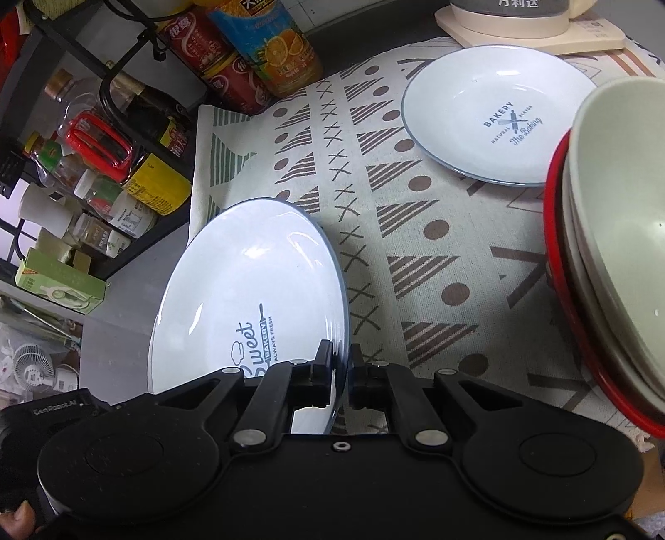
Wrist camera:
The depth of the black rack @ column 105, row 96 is 18.0 cm.
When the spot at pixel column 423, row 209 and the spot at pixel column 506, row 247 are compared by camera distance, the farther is the spot at pixel column 423, row 209.
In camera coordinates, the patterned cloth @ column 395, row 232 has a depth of 21.2 cm.
